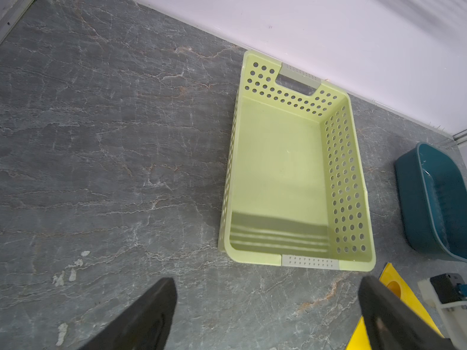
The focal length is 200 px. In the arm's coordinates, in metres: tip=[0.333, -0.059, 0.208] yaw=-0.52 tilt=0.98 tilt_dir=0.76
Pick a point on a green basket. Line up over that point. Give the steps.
Green basket: pixel (295, 218)
Going straight down, the gripper lands at: (201, 284)
Gap right in the picture ≈ 0.141 m
Gap up in the picture ≈ 0.091 m
Picture right, in the arm's axes = (cos(yaw), sin(yaw)) = (cos(-0.52), sin(-0.52)) = (0.868, -0.497)
Picture up, in the arm's axes = (-sin(yaw), cos(yaw)) = (0.497, 0.868)
Move = gap right × picture right + gap up × picture up = 0.141 × (0.868, -0.497) + 0.091 × (0.497, 0.868) = (0.168, 0.009) m
Target = tip + move = (0.333, -0.059) + (0.168, 0.009) = (0.501, -0.050) m
Length of the move = √(0.168² + 0.009²) = 0.168 m
Already lined up (within 0.02 m)? 0.168 ≥ 0.02, so no
